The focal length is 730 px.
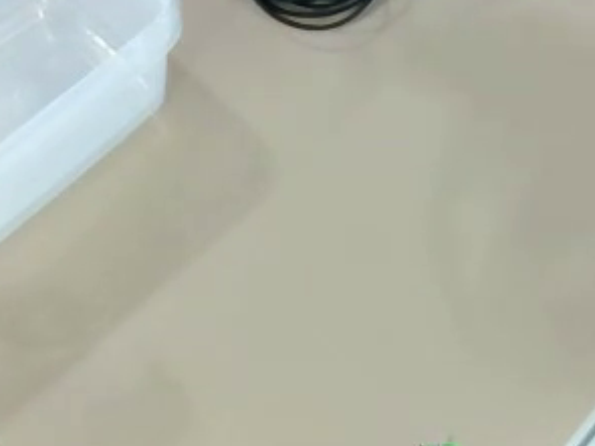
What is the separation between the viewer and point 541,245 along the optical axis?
1.756 feet

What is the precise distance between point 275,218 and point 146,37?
160 millimetres

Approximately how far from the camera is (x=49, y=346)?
0.48m

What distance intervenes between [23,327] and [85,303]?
1.88 inches

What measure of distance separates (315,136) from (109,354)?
22.5cm

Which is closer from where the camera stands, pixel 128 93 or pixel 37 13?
pixel 128 93

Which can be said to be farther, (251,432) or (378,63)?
(378,63)

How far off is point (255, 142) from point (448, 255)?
0.17 meters

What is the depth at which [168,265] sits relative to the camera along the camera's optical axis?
0.51 meters

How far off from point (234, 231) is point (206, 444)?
0.502ft

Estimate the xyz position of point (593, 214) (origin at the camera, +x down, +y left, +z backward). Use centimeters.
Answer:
(-0.9, -23.6, -55.1)

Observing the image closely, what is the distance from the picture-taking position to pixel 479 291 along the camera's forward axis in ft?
1.70

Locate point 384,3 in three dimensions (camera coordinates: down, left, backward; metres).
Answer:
(-0.193, -0.079, -0.623)

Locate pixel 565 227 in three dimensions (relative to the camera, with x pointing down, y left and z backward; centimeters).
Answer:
(0.1, -20.9, -54.4)

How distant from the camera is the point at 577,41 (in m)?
0.62

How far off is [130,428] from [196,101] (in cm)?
25.6

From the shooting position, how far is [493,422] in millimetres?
477

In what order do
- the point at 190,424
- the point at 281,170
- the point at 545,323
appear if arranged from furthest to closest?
the point at 281,170, the point at 545,323, the point at 190,424

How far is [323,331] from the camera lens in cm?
49.6

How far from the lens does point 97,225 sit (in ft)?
1.69

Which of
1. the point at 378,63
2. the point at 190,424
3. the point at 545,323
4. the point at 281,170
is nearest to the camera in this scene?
the point at 190,424

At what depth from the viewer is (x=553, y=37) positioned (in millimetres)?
623

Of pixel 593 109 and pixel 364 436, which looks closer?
pixel 364 436
